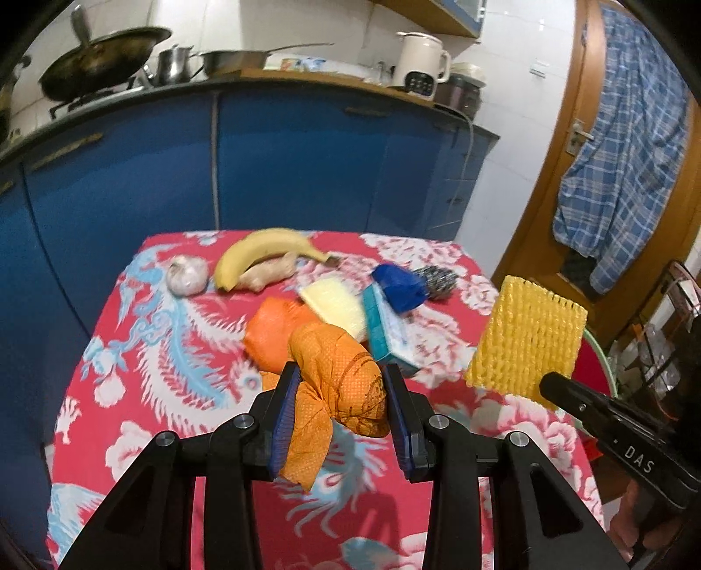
Q: I'd like the distance from the camera to the steel scourer @ [438, 283].
A: 32.0 centimetres.
Q: If I'm looking through this camera, how far away is the teal box @ [386, 325]?
A: 23.8 centimetres.
Q: Could you work out the distance between the point at [289, 73] and the teal box @ [386, 325]?
A: 47.5 centimetres.
Q: How far away does the blue cloth @ [399, 285] sit from the point where this was shot?
A: 26.0 centimetres.
Q: Along the viewing direction, how far away is the red flowered tablecloth @ [167, 364]?
A: 21.2 centimetres.
Q: is the point at [281, 174] nearer to camera compared to the banana @ [263, 254]
Yes or no?
A: No.
